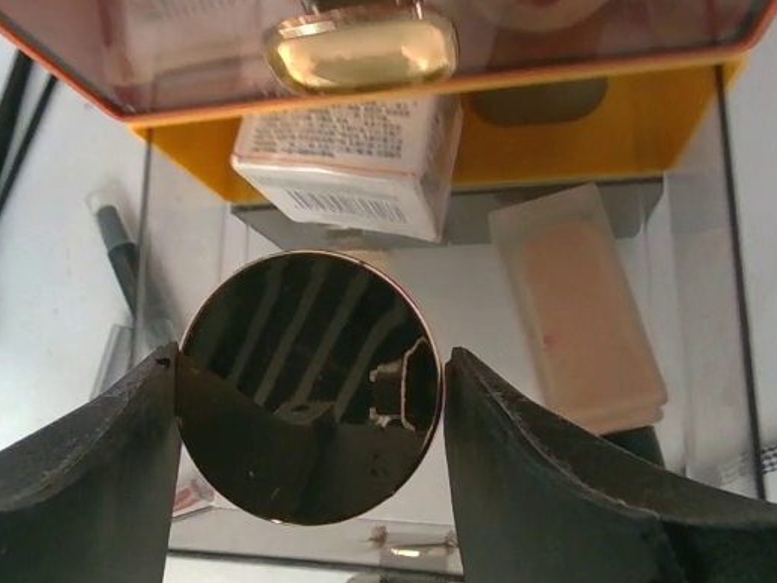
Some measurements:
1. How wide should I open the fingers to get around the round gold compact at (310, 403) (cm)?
5.4 centimeters
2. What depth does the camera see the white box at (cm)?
18.0 centimeters
